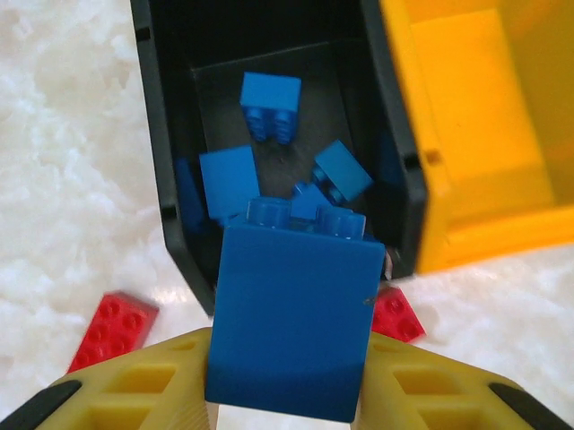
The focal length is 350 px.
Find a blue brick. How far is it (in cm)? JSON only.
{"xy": [298, 282], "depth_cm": 7.1}
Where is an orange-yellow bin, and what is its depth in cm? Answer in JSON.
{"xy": [485, 66], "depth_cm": 24.0}
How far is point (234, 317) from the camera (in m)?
0.072
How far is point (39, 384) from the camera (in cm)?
23.2
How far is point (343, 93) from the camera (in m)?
0.241
